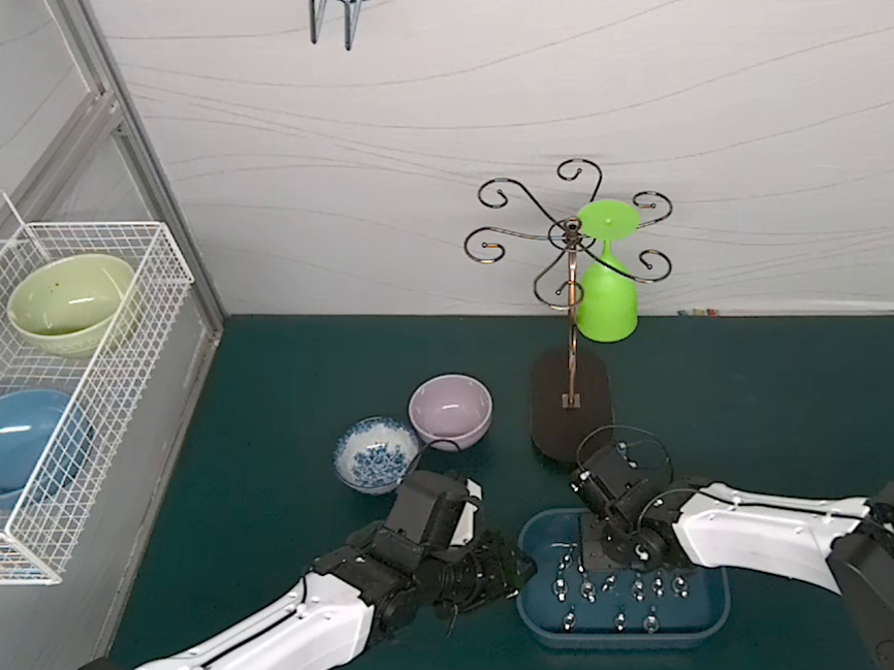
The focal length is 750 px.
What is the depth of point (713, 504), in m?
0.660
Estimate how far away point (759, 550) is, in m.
0.609
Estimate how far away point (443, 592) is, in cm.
72.6
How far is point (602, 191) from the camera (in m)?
0.918
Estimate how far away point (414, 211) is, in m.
1.096
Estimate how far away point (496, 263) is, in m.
0.839
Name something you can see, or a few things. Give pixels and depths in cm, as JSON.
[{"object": "blue floral ceramic bowl", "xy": [378, 454], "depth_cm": 105.3}, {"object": "green plastic goblet", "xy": [607, 294], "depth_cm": 94.7}, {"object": "copper cup tree stand", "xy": [574, 385], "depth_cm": 107.8}, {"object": "blue plastic storage box", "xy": [568, 600], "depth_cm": 91.2}, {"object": "pink ceramic bowl", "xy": [448, 411], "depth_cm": 107.0}]
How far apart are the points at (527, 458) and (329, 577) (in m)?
0.510
